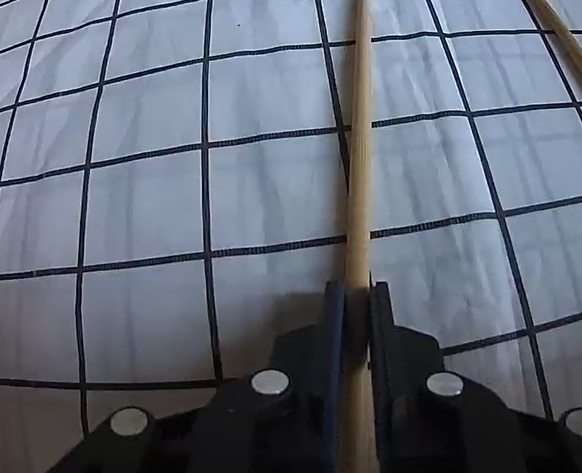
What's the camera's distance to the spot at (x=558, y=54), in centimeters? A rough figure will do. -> roughly 15 centimeters
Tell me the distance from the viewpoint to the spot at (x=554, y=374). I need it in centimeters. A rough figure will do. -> roughly 12 centimeters
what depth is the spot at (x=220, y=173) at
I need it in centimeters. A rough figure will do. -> roughly 15 centimeters
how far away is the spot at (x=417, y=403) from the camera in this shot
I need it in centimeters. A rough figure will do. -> roughly 8 centimeters
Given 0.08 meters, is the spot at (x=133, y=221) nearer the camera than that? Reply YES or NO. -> NO
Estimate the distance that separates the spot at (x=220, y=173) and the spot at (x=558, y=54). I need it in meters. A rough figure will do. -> roughly 0.14 meters
